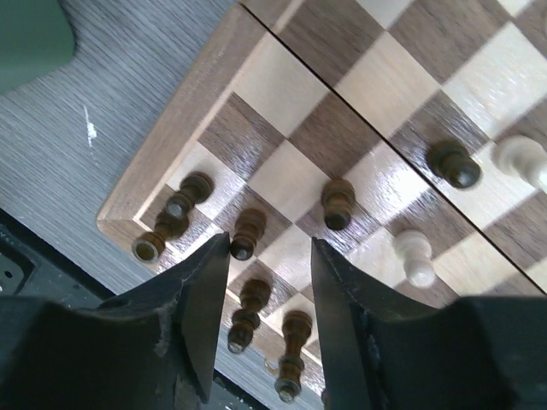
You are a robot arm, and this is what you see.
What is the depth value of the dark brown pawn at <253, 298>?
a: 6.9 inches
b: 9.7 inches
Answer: a
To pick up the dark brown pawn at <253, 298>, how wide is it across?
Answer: 0.5 inches
